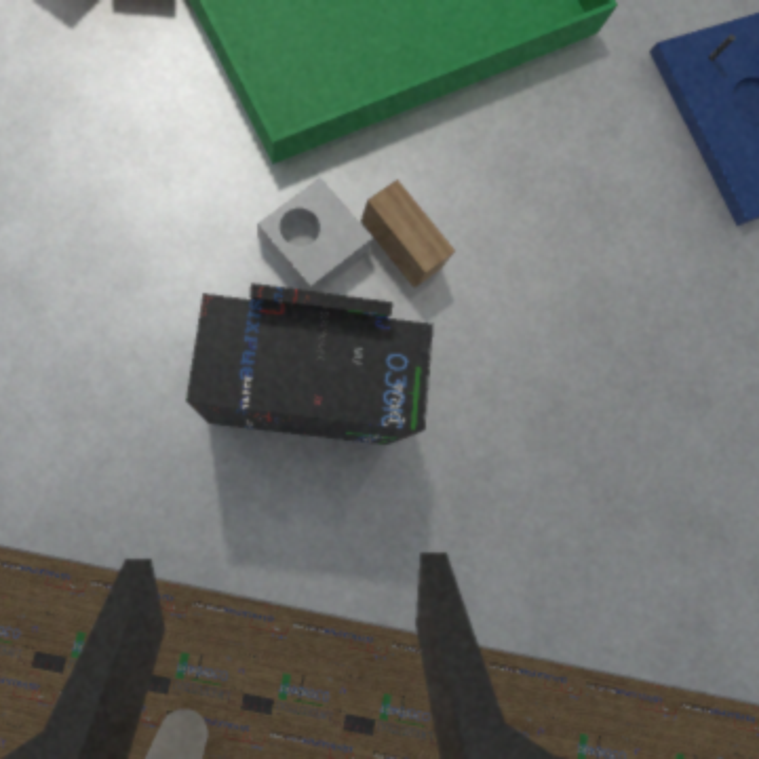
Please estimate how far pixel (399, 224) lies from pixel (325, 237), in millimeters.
~55 mm

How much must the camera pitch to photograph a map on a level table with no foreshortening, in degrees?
~15 deg

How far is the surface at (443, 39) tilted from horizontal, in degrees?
~0 deg

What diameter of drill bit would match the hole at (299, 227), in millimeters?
~31 mm

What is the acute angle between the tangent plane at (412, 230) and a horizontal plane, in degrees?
~1 deg

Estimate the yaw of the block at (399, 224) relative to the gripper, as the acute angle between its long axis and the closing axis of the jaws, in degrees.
~54 deg

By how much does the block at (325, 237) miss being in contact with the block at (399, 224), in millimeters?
~10 mm

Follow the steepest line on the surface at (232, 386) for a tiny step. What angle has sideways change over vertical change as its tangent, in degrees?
~90 deg

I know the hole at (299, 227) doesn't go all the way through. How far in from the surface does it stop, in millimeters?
~19 mm

